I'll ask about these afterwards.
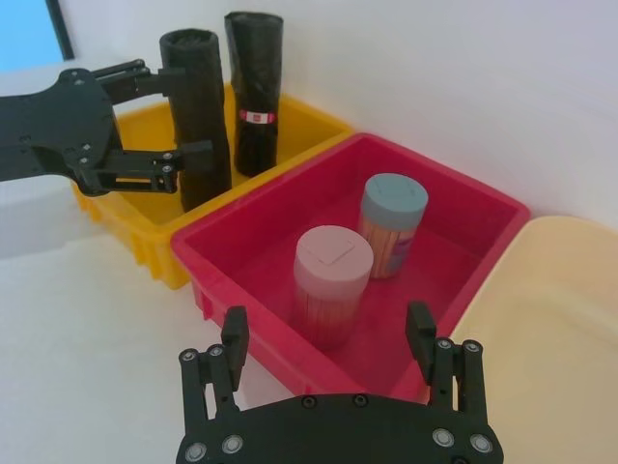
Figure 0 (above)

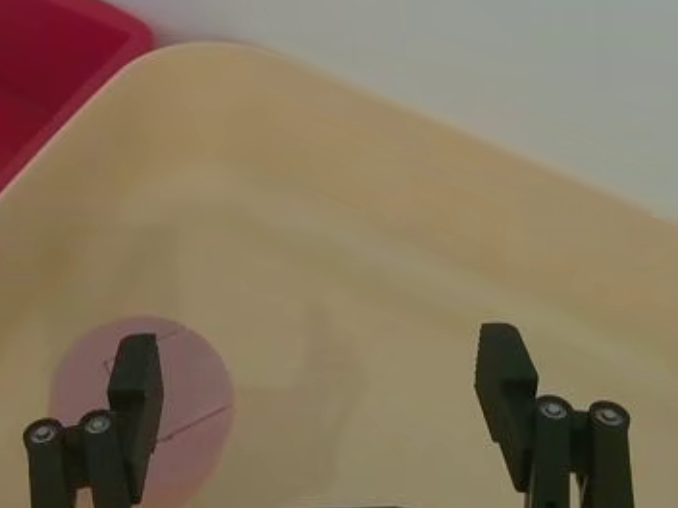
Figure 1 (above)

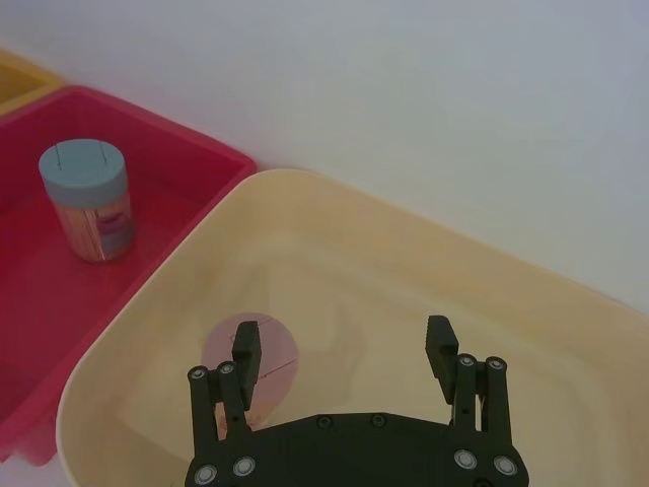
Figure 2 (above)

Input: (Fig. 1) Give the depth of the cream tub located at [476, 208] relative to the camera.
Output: Roughly 0.326 m.
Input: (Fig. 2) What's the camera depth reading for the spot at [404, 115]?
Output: 0.264 m or so.
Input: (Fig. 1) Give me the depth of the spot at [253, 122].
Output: Close to 0.320 m.
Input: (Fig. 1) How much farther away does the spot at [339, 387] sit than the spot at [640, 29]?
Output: About 0.052 m.
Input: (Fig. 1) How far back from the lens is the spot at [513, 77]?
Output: About 0.288 m.
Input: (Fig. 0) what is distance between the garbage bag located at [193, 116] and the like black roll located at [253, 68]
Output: I get 0.082 m.
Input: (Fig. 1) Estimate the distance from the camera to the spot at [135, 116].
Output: Somewhere near 0.290 m.
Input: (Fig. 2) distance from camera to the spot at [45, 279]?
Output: 0.281 m, roughly.
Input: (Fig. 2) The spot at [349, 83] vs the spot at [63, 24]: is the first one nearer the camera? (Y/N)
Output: Y
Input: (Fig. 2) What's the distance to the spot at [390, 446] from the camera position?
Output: 0.101 m, roughly.
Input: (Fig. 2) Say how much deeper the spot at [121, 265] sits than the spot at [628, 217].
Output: My estimate is 0.049 m.
